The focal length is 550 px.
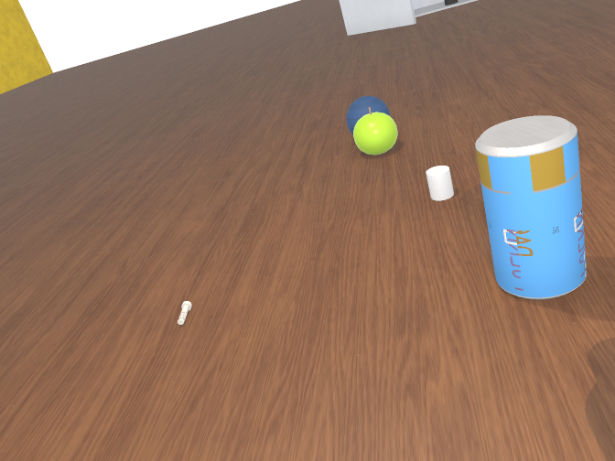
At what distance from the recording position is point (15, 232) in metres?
0.930

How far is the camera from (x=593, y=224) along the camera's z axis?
1.529ft

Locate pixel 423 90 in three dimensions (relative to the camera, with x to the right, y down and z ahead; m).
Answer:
(0.215, -0.261, 1.007)

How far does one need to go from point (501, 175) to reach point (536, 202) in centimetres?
3.0

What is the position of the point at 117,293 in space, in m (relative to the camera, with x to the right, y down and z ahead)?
(-0.211, 0.070, 0.613)

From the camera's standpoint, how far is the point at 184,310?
1.710 feet

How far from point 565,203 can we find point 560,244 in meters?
0.030

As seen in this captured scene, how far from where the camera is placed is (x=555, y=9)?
1322 millimetres

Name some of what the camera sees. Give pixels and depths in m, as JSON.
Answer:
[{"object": "cap", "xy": [439, 183], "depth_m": 0.579}, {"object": "can", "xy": [534, 205], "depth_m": 0.361}]

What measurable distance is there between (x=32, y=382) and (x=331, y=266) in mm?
292

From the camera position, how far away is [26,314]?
632mm

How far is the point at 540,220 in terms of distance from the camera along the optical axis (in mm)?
365

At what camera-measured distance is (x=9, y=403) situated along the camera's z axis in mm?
480

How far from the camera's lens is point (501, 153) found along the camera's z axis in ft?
1.167
